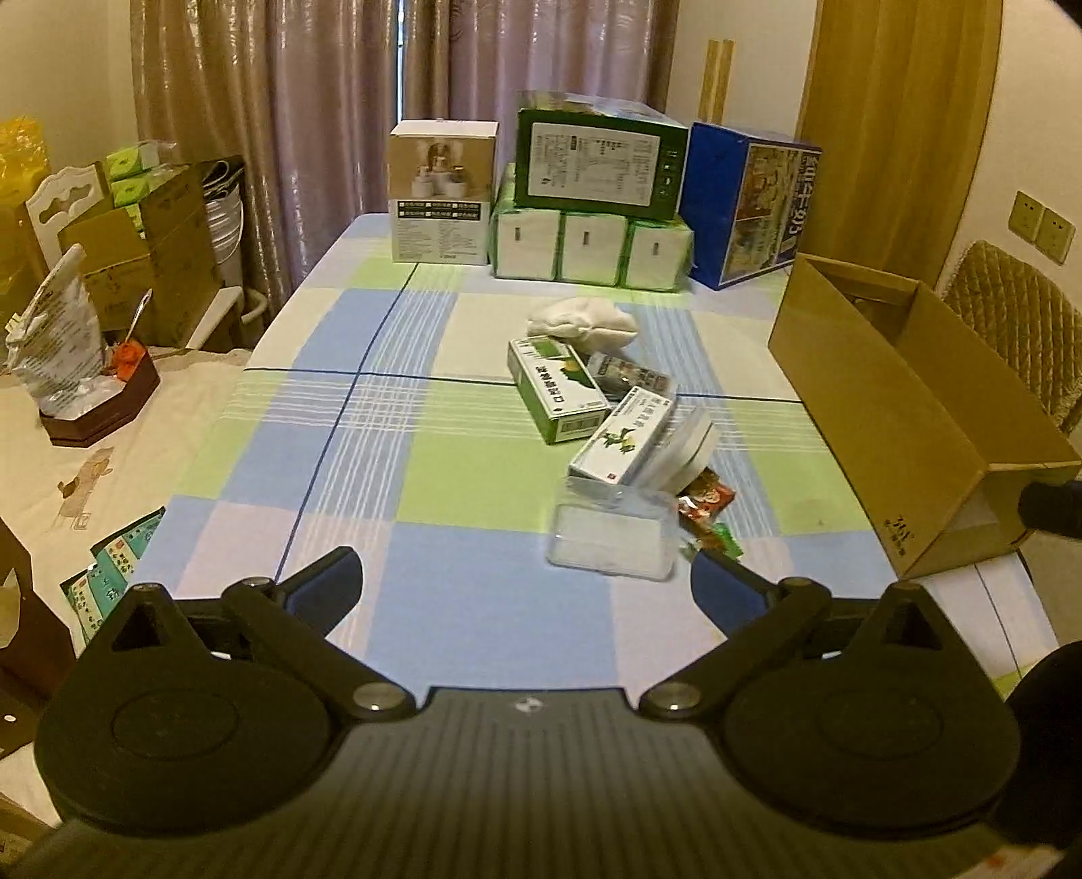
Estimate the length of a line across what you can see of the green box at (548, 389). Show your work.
Actual span ~ 6.2 cm
Edges: (524, 402), (586, 370)
Span in the image = sqrt((586 - 524)**2 + (402 - 370)**2) = 70 px
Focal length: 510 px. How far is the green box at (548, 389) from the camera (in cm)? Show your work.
Distance = focal length * actual span / span in the image = 510 * 6.2 / 70 = 45.2 cm
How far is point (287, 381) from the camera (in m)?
0.451
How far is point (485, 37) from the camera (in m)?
1.151
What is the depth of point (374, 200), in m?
1.475
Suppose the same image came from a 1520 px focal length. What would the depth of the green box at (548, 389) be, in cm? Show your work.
Distance = focal length * actual span / span in the image = 1520 * 6.2 / 70 = 134.6 cm
